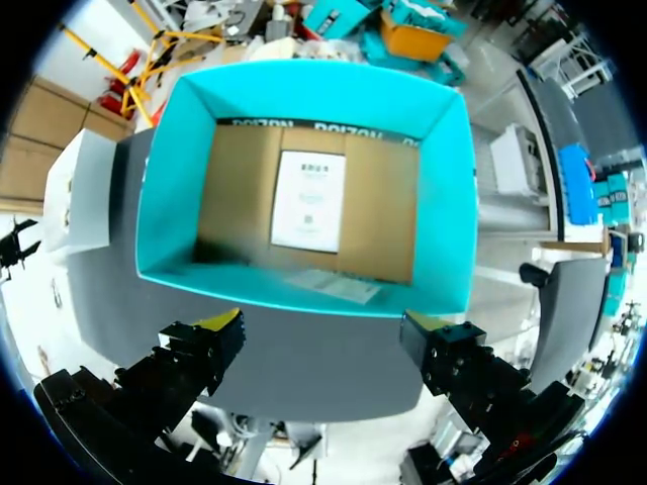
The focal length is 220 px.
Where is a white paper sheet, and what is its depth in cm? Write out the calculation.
Position in the image: (308, 200)
Edges: (303, 250), (312, 152)
Apparent size = √((312 - 303)² + (250 - 152)²) = 98 px
Physical size ≈ 16.4 cm
Depth = focal length × physical size / apparent size = 220 × 16.4 / 98 = 36.8 cm
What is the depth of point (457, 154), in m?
0.228
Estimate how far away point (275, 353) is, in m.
0.349
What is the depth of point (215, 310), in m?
0.347
